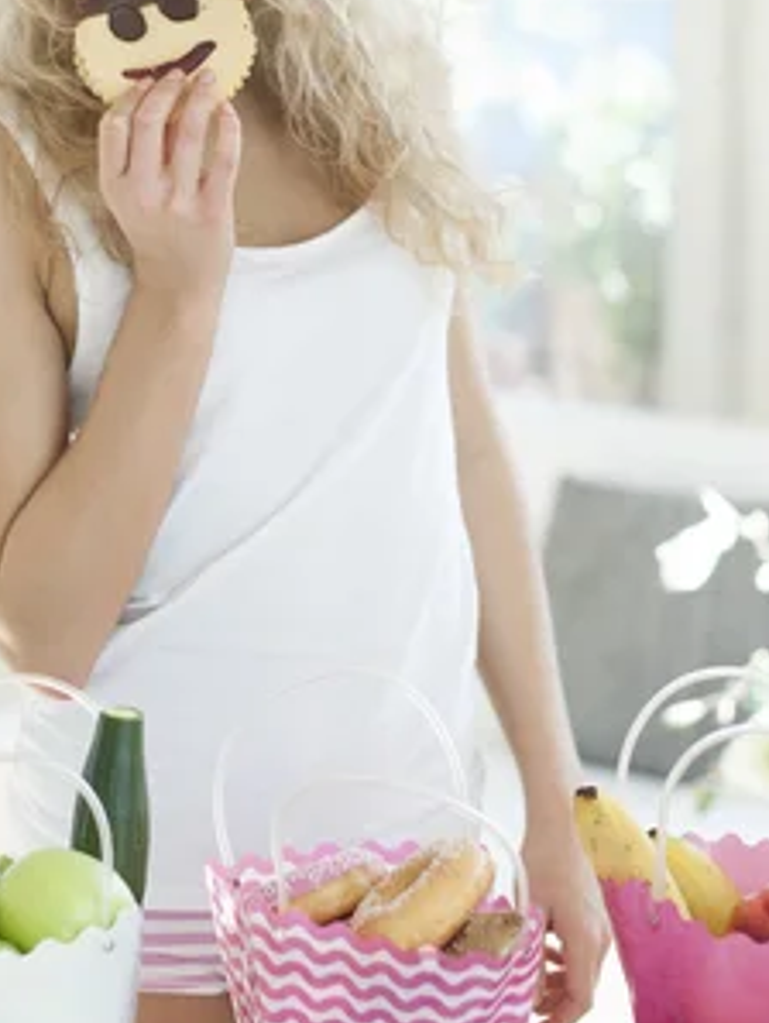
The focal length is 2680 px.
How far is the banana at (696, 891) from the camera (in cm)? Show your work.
Endpoints: (652, 834), (730, 933)
Real size ≈ 6.1 cm
Size in pixels = √((730 - 652)² + (933 - 834)²) = 126 px
Distance = focal length · real size / size in pixels = 2680 · 6.1 / 126 = 129.7 cm
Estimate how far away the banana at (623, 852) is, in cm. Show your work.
Endpoints: (580, 788), (685, 918)
Real size ≈ 8.0 cm
Size in pixels = √((685 - 580)² + (918 - 788)²) = 167 px
Distance = focal length · real size / size in pixels = 2680 · 8.0 / 167 = 128.4 cm
